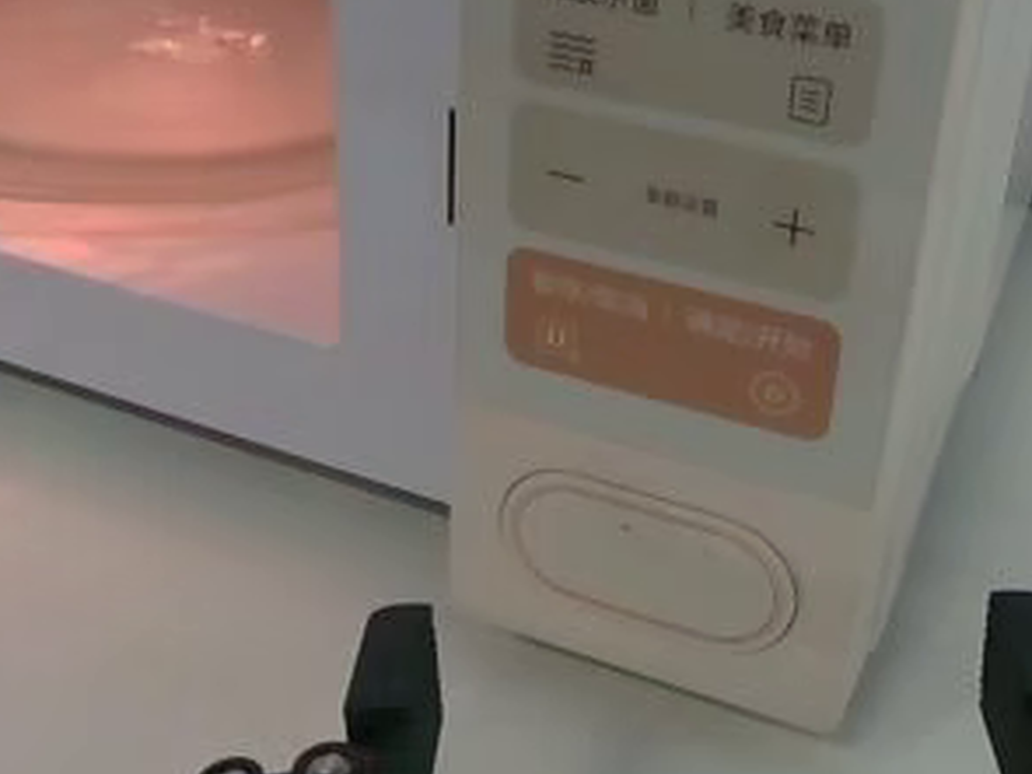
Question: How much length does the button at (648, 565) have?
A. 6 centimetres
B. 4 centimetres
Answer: A.

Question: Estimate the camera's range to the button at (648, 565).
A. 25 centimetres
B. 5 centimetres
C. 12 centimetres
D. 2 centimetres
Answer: A.

